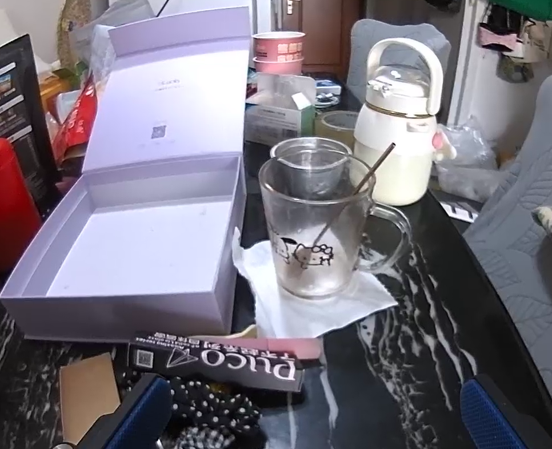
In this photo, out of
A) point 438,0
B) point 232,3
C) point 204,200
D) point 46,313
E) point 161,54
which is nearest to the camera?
point 46,313

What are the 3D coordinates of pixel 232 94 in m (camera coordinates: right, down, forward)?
(-0.060, -0.173, 0.443)

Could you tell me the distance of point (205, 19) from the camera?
0.459 m

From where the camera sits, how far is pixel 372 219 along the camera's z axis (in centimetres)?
39.3

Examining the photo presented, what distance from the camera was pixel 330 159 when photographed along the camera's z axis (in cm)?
30.3

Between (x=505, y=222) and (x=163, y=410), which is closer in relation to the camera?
(x=163, y=410)

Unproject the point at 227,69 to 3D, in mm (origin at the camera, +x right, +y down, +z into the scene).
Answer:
(-72, -219, 461)

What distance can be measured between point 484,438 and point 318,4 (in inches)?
159.54

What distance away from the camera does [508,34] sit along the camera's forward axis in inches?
52.42

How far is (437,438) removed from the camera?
189 millimetres

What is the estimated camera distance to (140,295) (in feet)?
0.788

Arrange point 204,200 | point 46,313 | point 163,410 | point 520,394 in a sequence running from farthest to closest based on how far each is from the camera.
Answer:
point 204,200
point 46,313
point 520,394
point 163,410

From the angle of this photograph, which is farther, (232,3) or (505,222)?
(232,3)

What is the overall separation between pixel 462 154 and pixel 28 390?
2072mm

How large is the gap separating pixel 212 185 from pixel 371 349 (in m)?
0.277

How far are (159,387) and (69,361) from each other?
8.92 inches

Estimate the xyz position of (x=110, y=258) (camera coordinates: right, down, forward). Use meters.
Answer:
(-0.185, 0.033, 0.360)

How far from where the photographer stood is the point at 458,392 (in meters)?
0.215

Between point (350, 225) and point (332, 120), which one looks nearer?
point (350, 225)

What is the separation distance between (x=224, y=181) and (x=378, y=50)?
0.791 ft

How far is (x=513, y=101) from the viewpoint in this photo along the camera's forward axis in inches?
65.97

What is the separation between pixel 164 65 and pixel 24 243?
0.314 m

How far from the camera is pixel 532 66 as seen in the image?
152.4 centimetres
